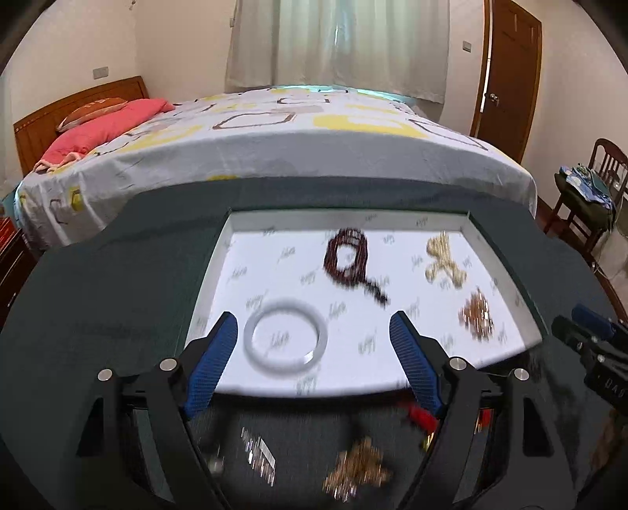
Let me know the depth of pixel column 407, row 401. Give it in mm.
=> About 148 mm from the camera.
Which is at less depth: pixel column 134, row 224 or pixel column 505, row 366?
=> Pretty sure it's pixel column 505, row 366.
Please compare pixel column 439, row 170 and pixel column 227, row 227 and say which is nearer to the camera.
=> Should be pixel column 227, row 227.
So which is further, pixel column 214, row 335 or pixel column 464, row 243?
=> My answer is pixel column 464, row 243.
Q: distance between pixel column 439, row 170 and pixel column 505, row 366, in mm?
=> They're about 428 mm apart.
